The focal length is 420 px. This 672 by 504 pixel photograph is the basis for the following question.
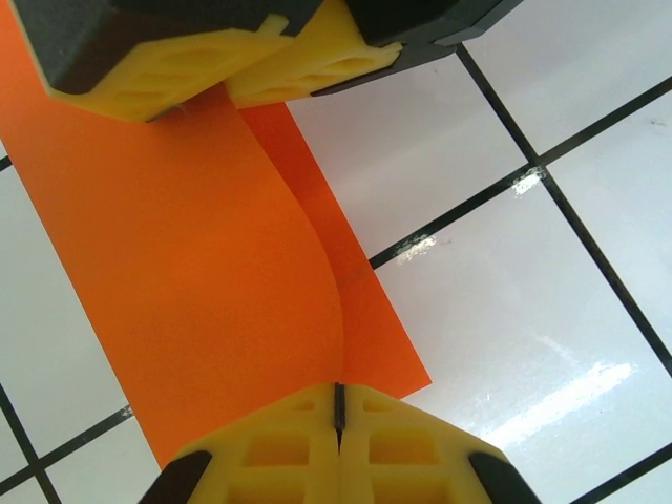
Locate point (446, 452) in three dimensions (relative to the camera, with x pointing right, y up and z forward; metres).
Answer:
(0.017, -0.030, 0.063)

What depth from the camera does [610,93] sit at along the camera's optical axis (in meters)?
0.140

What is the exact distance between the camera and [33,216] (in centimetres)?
14.7

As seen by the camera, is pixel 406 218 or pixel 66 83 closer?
pixel 66 83

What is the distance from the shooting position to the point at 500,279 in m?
0.138

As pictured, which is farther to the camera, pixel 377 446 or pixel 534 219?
pixel 534 219

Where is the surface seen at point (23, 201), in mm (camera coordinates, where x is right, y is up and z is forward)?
(-112, 19, 148)

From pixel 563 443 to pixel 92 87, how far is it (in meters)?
0.158

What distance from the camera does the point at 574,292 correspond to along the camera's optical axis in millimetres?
136

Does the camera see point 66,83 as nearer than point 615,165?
Yes

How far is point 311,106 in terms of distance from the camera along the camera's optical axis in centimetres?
14.5

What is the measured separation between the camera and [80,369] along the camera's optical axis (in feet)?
0.469

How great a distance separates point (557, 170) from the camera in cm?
13.9

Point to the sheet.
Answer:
[179,273]

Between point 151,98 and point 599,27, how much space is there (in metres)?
0.149

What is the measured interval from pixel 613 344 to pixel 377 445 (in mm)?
108

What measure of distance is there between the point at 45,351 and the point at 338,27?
0.474 feet

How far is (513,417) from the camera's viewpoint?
0.441 feet
